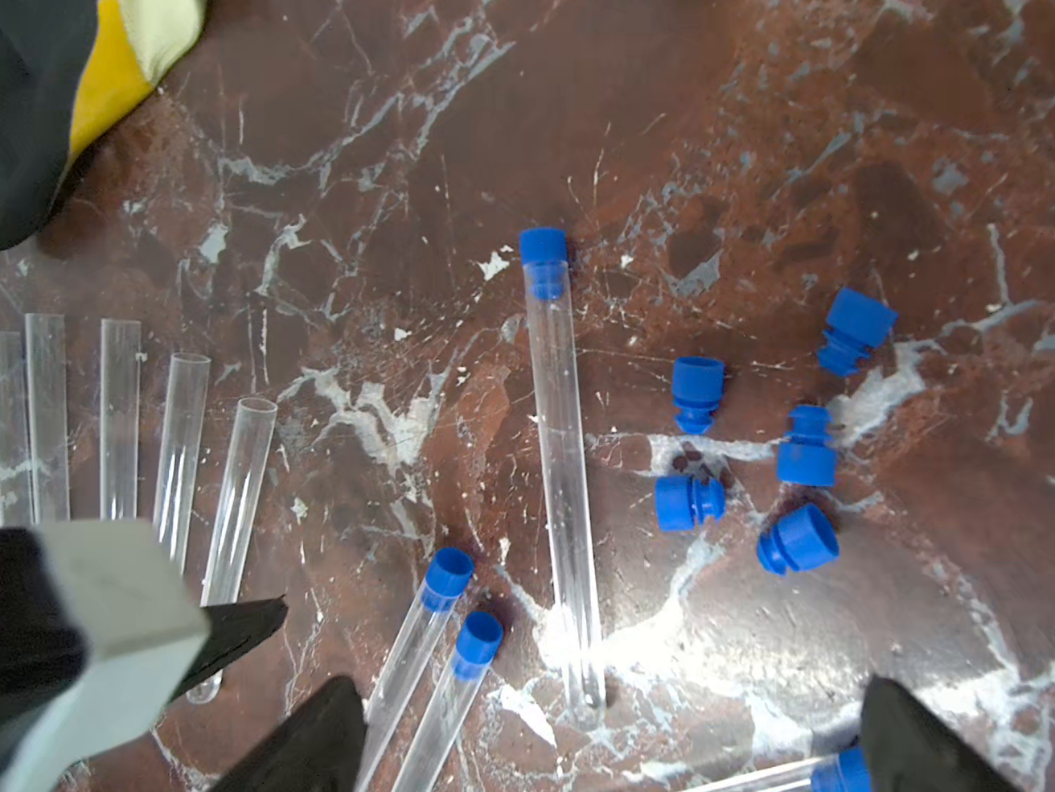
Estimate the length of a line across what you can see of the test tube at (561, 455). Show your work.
Physical size ≈ 16.5 cm
Edges: (542, 229), (585, 727)
Size in pixels = √((585 − 542)² + (727 − 229)²) = 500 px
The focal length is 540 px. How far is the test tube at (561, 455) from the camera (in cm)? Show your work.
Depth = focal length × physical size / size in pixels = 540 × 16.5 / 500 = 17.8 cm
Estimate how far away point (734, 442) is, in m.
0.17
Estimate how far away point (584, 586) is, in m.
0.19
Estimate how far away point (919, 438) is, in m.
0.15
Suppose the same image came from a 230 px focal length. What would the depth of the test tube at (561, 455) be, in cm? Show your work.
Depth = focal length × physical size / size in pixels = 230 × 16.5 / 500 = 7.6 cm
